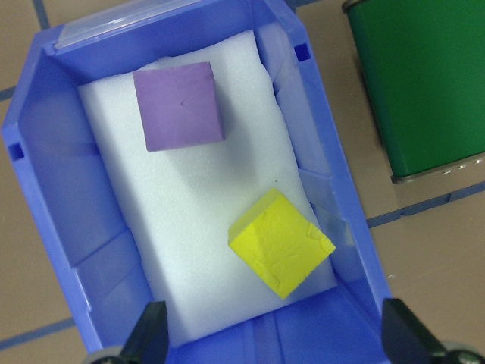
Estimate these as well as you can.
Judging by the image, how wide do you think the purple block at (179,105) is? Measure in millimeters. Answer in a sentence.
Side to side, the width of the purple block at (179,105) is about 57 mm.

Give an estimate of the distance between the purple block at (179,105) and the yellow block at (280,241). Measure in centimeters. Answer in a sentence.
The segment joining the purple block at (179,105) and the yellow block at (280,241) has a length of 12.9 cm.

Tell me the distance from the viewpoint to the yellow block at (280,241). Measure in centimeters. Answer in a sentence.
In camera coordinates, the yellow block at (280,241) has a depth of 27.1 cm.

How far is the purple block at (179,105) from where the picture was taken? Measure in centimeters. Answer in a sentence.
Along the camera's viewing axis, the purple block at (179,105) is 26.3 cm out.

